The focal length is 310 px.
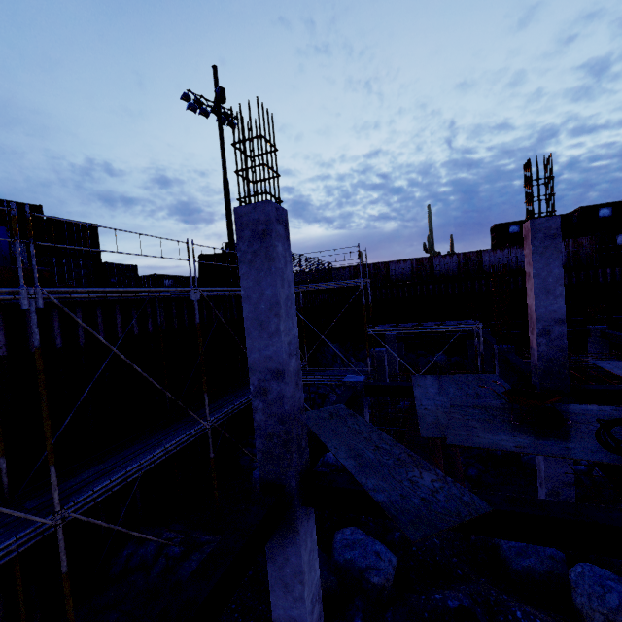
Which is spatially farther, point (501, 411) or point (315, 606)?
point (501, 411)

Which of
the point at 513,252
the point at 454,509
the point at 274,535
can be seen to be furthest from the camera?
the point at 513,252

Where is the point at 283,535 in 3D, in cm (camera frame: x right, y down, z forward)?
(-42, 339, 468)

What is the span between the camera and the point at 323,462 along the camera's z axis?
11.2 m

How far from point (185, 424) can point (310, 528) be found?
566cm

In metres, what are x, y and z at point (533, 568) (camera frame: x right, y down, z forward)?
(5.43, 6.28, 7.60)

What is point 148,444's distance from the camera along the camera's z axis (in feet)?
26.2

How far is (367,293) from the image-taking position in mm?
28656

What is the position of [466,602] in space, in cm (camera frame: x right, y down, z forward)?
(318, 594, 635)

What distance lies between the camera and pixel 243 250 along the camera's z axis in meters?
4.58

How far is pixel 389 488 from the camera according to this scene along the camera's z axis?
428cm

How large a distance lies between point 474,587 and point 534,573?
2.04 meters

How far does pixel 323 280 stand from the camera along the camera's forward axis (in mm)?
27672

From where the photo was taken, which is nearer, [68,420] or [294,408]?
[294,408]

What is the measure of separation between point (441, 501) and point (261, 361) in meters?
2.98

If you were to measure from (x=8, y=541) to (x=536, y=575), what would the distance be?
10918 millimetres

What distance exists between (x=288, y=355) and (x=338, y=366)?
18.0 meters

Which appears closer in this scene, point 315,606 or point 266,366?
point 266,366

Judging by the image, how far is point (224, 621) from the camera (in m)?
6.11

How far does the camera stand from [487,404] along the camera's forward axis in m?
6.75

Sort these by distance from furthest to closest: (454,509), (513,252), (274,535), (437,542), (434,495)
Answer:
(513,252), (437,542), (274,535), (434,495), (454,509)

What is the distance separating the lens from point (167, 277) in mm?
27656

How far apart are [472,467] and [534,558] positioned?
206 inches
